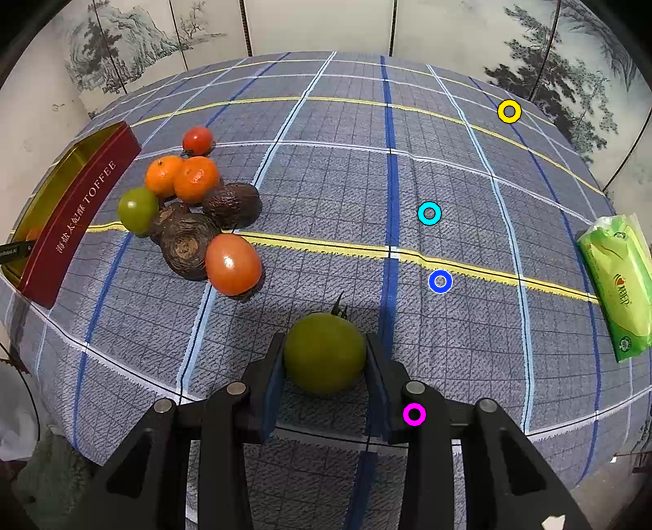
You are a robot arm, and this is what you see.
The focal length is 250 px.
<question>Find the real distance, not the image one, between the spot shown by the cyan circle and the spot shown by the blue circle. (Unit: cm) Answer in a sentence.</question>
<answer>Between the spot shown by the cyan circle and the spot shown by the blue circle, the distance is 5.5 cm.</answer>
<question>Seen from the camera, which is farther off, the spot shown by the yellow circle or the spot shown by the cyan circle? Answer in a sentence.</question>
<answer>Of the pair the spot shown by the yellow circle and the spot shown by the cyan circle, the one farther out is the spot shown by the yellow circle.</answer>
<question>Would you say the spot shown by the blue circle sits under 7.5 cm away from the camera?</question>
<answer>no</answer>
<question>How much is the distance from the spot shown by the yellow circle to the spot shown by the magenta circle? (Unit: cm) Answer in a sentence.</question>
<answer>The vector from the spot shown by the yellow circle to the spot shown by the magenta circle has a length of 51.1 cm.</answer>
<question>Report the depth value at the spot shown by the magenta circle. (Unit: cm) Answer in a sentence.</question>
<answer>The spot shown by the magenta circle sits 6.7 cm from the camera.</answer>
